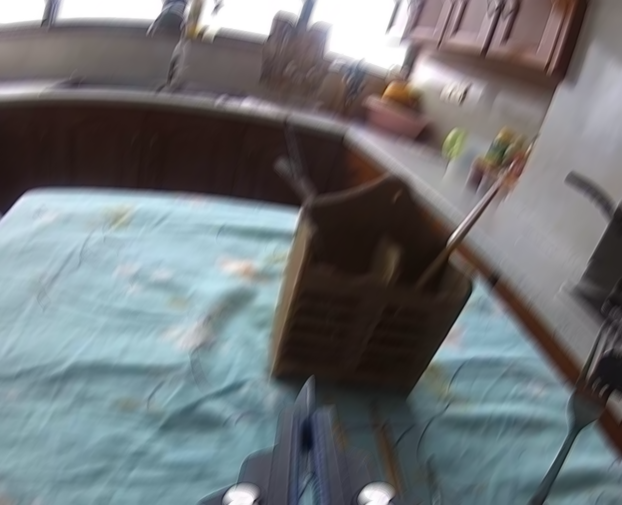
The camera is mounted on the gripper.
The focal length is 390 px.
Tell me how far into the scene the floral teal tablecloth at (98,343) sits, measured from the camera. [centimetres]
30.0 cm
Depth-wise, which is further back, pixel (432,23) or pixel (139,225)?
pixel (432,23)
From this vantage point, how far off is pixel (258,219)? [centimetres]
60.2 cm
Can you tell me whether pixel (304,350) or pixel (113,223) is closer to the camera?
pixel (304,350)
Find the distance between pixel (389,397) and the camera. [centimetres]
34.8 cm
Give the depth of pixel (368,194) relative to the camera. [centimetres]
32.9 cm
